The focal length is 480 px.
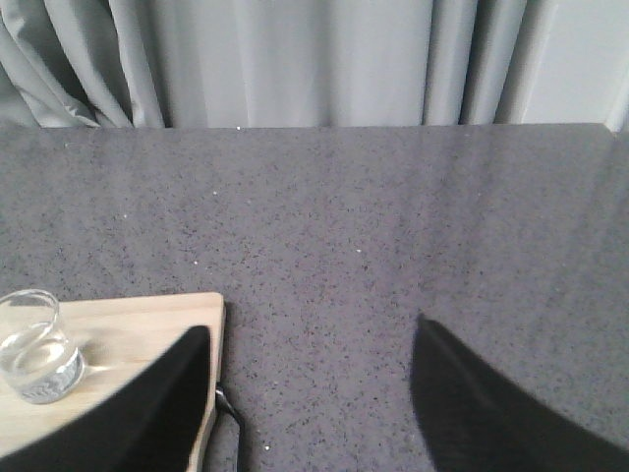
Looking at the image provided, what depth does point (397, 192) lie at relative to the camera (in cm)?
53.8

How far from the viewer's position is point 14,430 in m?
0.307

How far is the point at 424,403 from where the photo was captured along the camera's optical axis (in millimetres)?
80

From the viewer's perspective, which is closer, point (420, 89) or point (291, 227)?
point (291, 227)

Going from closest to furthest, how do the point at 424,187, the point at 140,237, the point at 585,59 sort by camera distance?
the point at 140,237 < the point at 424,187 < the point at 585,59

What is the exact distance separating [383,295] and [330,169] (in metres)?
0.206

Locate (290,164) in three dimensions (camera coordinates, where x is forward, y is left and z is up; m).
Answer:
(0.583, 0.033, 0.074)

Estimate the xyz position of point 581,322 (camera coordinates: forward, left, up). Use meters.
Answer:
(0.395, -0.215, -0.078)

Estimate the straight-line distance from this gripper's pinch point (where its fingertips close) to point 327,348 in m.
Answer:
0.265

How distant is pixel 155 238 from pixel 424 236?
266 millimetres

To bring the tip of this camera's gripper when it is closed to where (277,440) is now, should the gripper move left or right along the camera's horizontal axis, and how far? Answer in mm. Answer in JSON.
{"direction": "left", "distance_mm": 27}

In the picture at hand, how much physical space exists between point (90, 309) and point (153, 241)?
0.351ft

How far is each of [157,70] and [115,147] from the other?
4.48 inches

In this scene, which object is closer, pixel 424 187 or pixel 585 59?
pixel 424 187

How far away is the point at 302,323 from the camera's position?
15.52 inches

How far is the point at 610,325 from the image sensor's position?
1.285 ft

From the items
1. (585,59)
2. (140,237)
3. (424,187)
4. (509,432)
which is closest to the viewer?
(509,432)

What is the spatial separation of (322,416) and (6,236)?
1.198 feet

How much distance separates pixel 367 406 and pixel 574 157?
0.430m

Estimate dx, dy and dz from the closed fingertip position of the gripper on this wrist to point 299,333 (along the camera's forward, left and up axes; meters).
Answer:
(0.268, 0.016, -0.055)

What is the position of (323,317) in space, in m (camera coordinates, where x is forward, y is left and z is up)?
(0.399, -0.005, -0.076)

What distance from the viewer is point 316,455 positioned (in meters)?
0.311

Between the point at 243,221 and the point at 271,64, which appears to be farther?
the point at 271,64

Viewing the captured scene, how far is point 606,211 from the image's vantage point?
1.671 ft

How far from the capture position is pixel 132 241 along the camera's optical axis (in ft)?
1.557

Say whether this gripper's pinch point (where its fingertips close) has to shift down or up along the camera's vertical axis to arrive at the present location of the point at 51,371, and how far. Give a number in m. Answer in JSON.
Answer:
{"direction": "down", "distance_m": 0.064}

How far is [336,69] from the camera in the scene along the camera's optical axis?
0.624m
